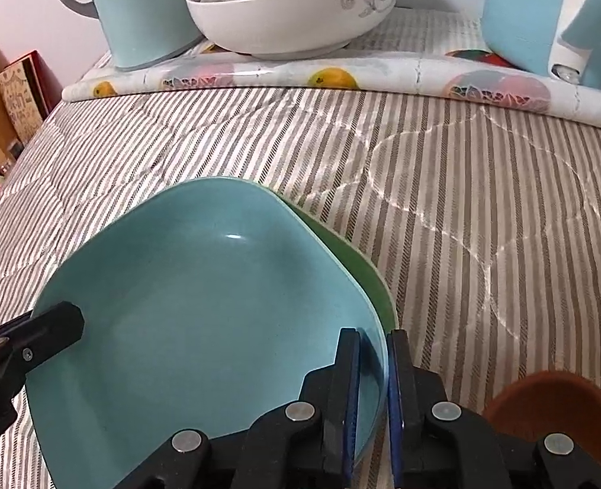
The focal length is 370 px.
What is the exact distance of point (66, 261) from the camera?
14.5 cm

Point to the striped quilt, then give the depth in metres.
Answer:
(455, 176), 0.201 metres

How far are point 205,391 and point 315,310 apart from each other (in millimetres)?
58

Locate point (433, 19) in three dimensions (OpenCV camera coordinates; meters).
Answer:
(0.130, -0.242, 0.316)

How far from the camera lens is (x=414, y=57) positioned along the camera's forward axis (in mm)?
240

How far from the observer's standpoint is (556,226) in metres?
0.17

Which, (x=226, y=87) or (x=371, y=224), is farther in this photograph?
(x=226, y=87)

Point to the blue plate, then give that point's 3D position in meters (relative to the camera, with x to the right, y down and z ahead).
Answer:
(200, 312), at (-0.044, 0.029, 0.153)

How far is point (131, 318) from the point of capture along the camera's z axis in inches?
6.16

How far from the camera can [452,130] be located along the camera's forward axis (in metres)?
0.22

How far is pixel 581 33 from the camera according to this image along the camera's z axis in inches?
6.32

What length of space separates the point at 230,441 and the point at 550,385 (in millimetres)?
120

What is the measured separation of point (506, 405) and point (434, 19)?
1.214 ft

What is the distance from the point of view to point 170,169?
0.25 metres

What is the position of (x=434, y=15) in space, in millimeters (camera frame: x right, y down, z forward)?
(135, -254, 323)

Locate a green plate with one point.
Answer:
[360,271]

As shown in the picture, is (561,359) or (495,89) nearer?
(561,359)

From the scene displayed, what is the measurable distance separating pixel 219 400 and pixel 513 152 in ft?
0.73

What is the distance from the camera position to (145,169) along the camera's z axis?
0.833ft

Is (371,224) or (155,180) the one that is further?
(155,180)
